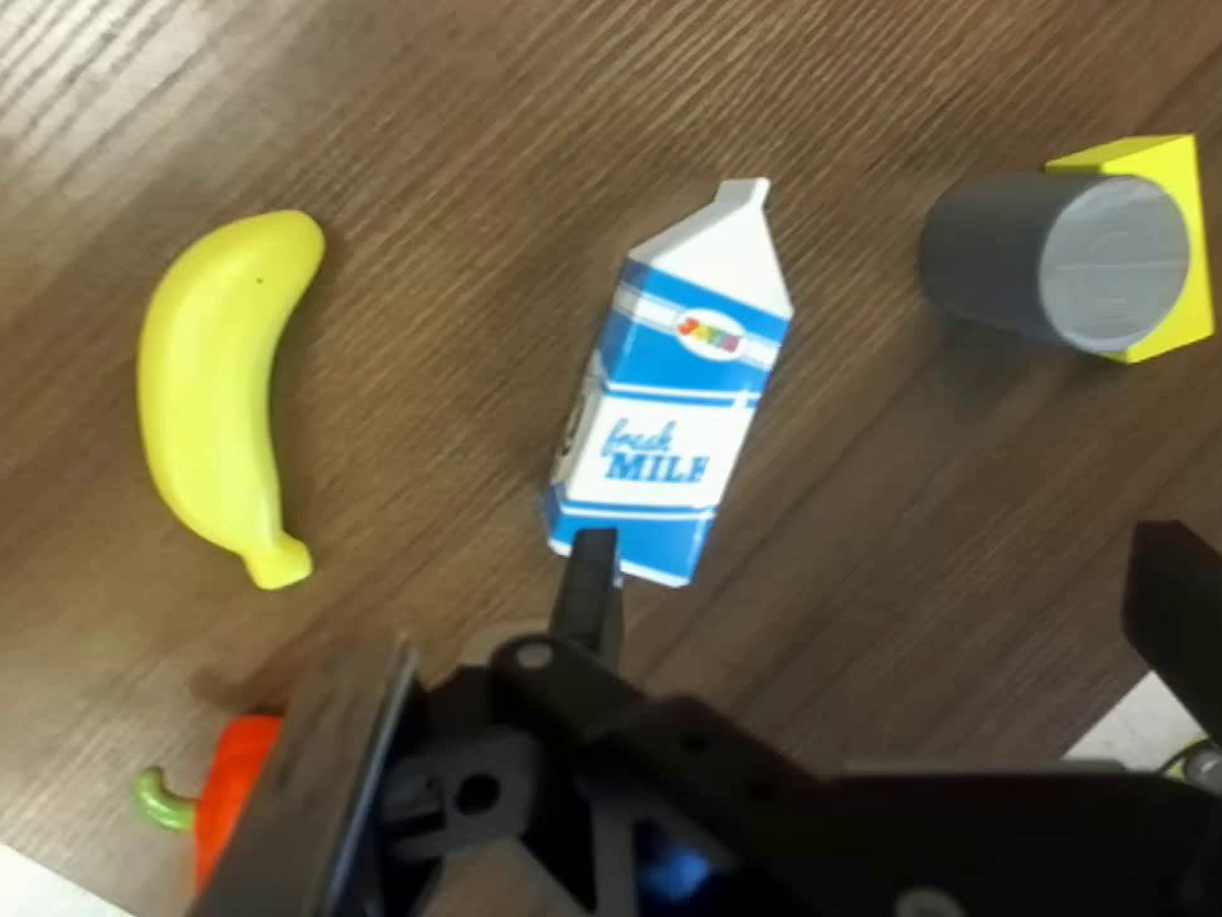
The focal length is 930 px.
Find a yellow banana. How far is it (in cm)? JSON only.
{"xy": [213, 394], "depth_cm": 22.6}
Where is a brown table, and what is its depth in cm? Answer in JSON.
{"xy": [863, 662], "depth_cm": 32.7}
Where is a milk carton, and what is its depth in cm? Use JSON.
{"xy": [675, 408], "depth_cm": 23.2}
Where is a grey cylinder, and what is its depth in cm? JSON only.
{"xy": [1053, 260], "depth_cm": 22.5}
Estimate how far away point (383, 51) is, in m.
0.24
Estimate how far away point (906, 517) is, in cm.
31.5
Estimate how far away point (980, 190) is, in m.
0.27
